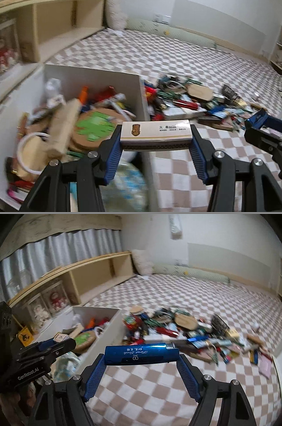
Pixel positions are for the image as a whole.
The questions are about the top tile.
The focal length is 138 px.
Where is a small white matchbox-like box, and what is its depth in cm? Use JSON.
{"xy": [156, 133], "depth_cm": 10.0}
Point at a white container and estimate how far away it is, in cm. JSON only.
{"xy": [93, 73], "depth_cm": 30.1}
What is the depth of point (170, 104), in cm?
40.8
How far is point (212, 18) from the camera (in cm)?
115.0
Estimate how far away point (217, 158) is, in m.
0.07
